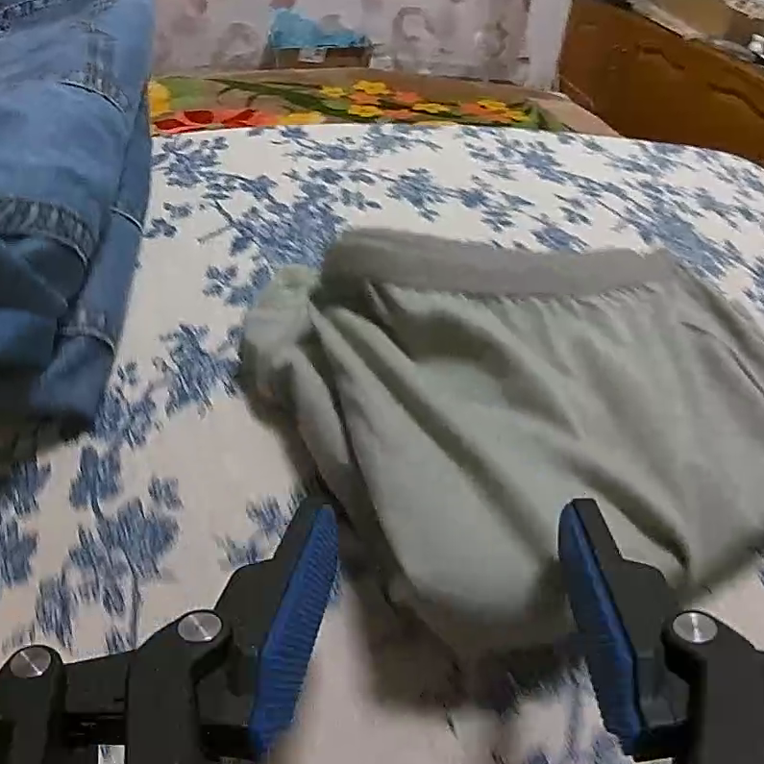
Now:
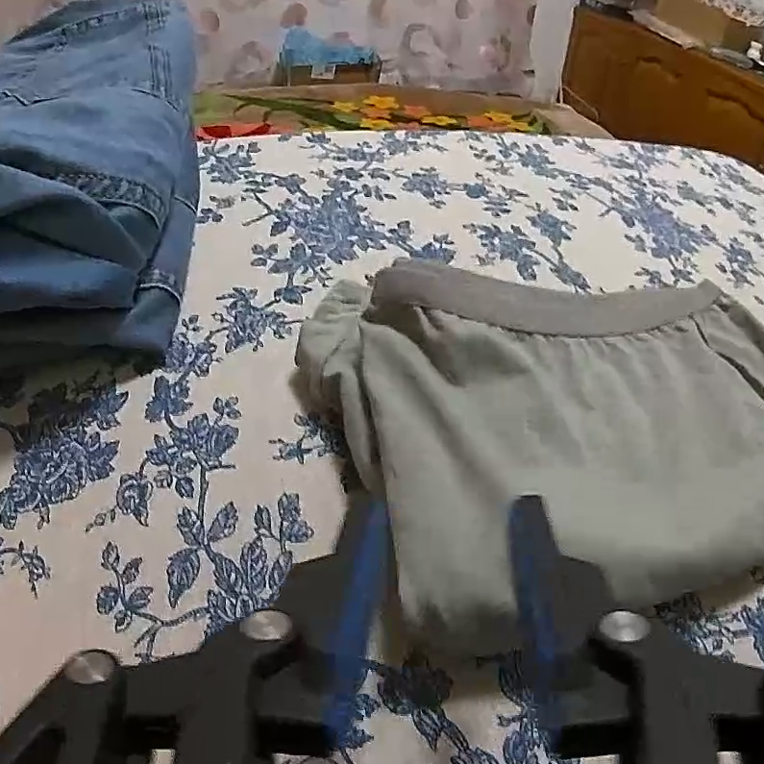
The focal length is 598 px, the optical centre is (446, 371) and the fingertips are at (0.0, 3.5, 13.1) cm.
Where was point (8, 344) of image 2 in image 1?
out of view
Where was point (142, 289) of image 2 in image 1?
[64, 338]
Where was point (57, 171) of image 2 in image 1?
out of view
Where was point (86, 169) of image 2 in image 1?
out of view
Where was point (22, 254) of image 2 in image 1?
out of view
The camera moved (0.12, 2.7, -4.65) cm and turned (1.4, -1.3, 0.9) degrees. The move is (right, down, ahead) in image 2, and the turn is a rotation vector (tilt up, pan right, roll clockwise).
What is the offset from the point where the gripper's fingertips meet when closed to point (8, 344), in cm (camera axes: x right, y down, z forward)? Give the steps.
Same point in image 1: out of view, so can't triangulate
Depth by eye ≈ 17.5 cm
Right of the camera ≈ -16.0 cm
Down from the camera ≈ -1.0 cm
Offset = (right, down, depth) − fingertips = (-16.0, -1.0, 17.5) − (0.0, 3.5, 13.1) = (-16.0, -4.5, 4.4) cm
Between the fingers? no
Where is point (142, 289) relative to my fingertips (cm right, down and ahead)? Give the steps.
Same point in image 1: (64, 338)
Lens distortion: large, but it has little effect on this depth
With the camera's turn undone = (64, 338) rotated by (-1.4, 1.3, -0.9) degrees = (83, 359)
Shift in y = 359 − 289 = 70 px
Pixels from centre = 359 − 371 = -12 px
Depth = (focal length × move down − pixels from centre × move ahead) / shift = (598 × 2.7 − (-12) × (-4.65)) / 70 = (1614.6 − 55.8) / 70 = 1558.8 / 70 = 22.3 cm
Right of the camera ≈ -12.6 cm
Down from the camera ≈ -3.3 cm
Offset = (right, down, depth) − fingertips = (-12.6, -3.3, 22.3) − (0.0, 3.5, 13.1) = (-12.6, -6.8, 9.2) cm
Between the fingers? no
